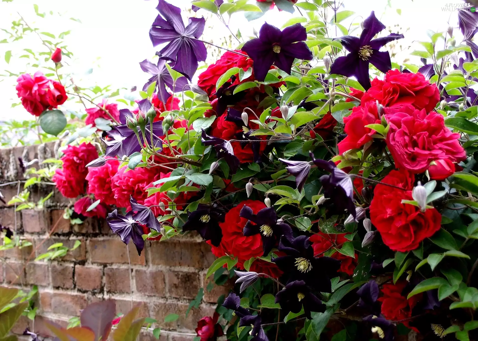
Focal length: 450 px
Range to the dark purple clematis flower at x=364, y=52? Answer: roughly 64.6 cm
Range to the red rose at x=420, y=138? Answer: roughly 55.5 cm
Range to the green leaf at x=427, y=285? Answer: roughly 55.4 cm
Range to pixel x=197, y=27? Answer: roughly 73.2 cm
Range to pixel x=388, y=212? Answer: roughly 56.6 cm
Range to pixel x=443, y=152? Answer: roughly 54.7 cm
